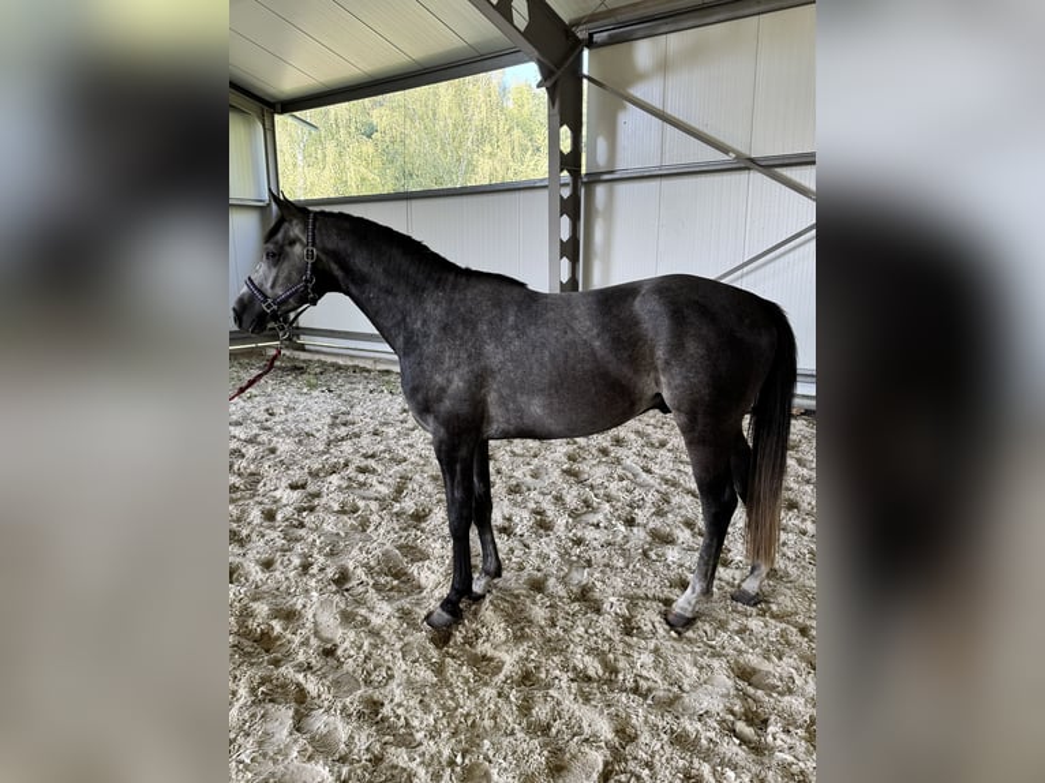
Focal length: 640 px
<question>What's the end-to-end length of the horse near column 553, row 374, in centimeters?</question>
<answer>I'd put the horse near column 553, row 374 at 265.0cm.</answer>
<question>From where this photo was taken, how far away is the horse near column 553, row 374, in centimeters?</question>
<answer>It's about 300.2cm away.</answer>
